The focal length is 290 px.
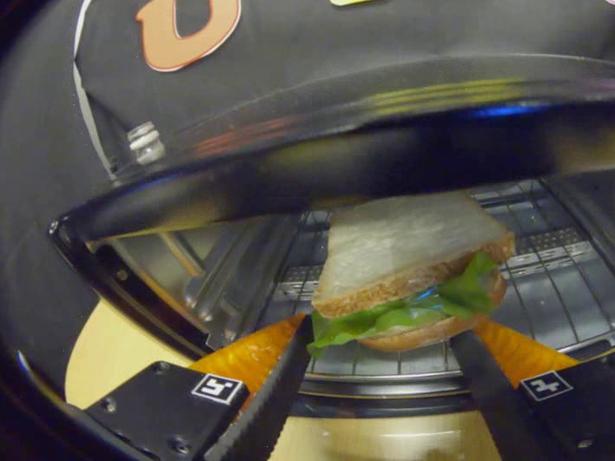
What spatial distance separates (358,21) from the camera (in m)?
0.369

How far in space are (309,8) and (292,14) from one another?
3.7 centimetres

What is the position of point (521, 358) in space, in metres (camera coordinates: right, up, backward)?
(0.077, -0.059, -0.073)

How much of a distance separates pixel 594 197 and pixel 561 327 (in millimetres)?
110

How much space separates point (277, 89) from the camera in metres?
0.497

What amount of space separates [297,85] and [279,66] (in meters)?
0.062

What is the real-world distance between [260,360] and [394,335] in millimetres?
57

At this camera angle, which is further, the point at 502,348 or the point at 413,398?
the point at 413,398

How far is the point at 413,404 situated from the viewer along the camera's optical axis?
0.127m

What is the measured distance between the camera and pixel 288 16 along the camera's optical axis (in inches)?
15.38

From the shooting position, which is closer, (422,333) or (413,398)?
(422,333)

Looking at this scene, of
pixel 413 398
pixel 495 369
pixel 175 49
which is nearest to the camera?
pixel 495 369

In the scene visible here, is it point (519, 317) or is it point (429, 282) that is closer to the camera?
point (429, 282)

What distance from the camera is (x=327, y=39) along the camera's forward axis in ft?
1.339

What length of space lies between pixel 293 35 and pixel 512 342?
0.595 m

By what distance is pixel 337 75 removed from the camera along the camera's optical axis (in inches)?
17.69

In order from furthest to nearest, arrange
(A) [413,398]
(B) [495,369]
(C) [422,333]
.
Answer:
(A) [413,398] → (C) [422,333] → (B) [495,369]

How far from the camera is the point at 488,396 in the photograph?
0.068m

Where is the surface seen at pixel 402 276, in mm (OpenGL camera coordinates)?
(32, -19, -92)

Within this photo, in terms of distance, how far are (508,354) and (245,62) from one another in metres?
0.634

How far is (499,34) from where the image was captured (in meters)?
0.292

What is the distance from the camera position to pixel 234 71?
1.616ft

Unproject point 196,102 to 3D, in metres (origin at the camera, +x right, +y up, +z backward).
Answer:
(-0.279, 0.323, -0.559)
